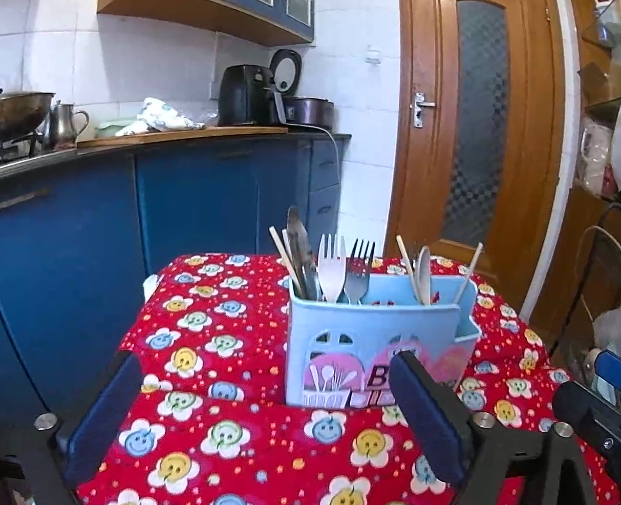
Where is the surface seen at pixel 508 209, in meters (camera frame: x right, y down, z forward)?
(0.997, -0.221, 1.348)

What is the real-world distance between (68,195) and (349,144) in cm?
141.8

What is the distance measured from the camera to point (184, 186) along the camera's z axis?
2.457 ft

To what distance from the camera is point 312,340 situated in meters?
0.25

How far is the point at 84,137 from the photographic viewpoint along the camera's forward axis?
84.7 centimetres

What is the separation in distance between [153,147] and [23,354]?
1.791 feet

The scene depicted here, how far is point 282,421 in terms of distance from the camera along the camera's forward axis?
249 mm

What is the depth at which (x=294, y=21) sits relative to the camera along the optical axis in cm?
127.3

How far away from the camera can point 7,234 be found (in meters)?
0.37

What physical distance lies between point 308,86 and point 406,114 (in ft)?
1.87

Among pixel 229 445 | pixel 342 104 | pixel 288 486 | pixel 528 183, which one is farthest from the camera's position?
pixel 342 104

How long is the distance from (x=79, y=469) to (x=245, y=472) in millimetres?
186

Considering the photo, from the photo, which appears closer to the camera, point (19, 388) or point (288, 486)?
point (288, 486)

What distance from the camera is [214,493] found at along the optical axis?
0.572 feet

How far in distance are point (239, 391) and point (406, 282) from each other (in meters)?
0.20

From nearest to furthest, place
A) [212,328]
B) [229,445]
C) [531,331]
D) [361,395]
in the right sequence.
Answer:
[229,445], [361,395], [212,328], [531,331]

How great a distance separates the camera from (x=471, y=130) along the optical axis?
1.31 m

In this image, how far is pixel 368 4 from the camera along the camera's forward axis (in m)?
1.28

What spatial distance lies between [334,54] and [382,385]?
170.1cm

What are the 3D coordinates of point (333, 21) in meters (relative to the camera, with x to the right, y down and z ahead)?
(0.172, -1.263, 1.401)

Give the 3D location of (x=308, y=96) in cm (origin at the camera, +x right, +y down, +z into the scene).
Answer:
(1.0, -87.2, 162.4)

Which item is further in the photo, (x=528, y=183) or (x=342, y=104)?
(x=342, y=104)
